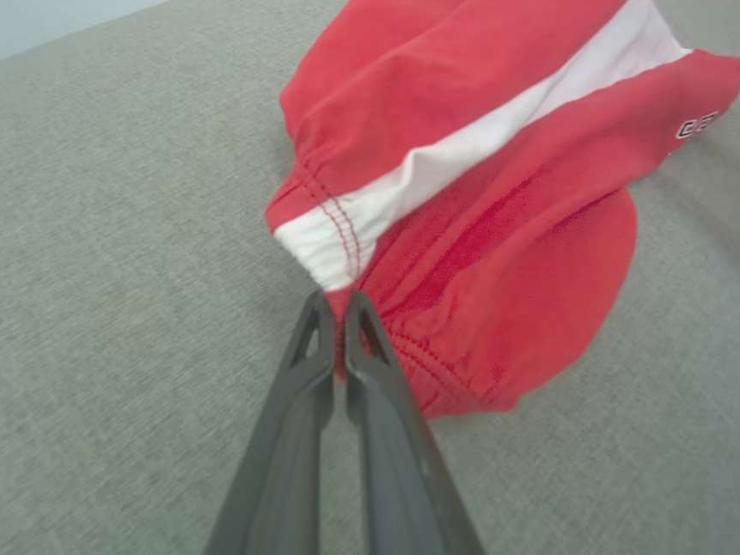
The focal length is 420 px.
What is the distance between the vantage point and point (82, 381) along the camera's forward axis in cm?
12.2

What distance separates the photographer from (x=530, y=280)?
147 mm

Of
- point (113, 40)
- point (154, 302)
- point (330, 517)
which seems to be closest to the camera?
point (330, 517)

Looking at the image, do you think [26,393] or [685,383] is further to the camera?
[685,383]

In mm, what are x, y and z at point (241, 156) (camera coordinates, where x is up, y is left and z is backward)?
(57, 60, -192)

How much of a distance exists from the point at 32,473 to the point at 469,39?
19.7 cm

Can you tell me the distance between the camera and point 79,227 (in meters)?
0.156

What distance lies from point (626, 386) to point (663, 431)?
0.019 meters

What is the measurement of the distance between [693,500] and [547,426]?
0.053m

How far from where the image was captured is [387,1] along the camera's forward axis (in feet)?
0.619

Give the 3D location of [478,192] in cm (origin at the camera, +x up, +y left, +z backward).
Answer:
(2.9, -3.6, -14.6)

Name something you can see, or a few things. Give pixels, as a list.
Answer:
- garment (486, 136)

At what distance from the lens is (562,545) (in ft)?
0.414

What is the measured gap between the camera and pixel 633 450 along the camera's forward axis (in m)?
0.147

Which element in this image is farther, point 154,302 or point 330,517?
point 154,302

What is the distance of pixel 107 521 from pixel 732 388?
0.738 ft

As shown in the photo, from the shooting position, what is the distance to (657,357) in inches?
6.66

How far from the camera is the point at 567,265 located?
0.157 metres
